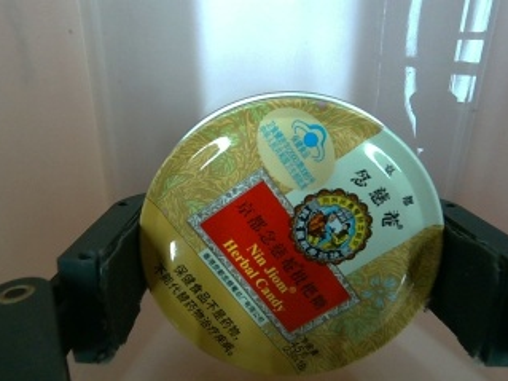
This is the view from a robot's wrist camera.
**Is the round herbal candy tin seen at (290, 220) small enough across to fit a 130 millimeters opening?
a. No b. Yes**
b

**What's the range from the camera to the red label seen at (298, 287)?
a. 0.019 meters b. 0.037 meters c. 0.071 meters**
c

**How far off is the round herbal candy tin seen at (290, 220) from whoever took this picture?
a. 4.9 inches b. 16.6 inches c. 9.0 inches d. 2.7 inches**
d

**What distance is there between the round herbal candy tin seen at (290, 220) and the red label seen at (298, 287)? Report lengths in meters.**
0.015 meters

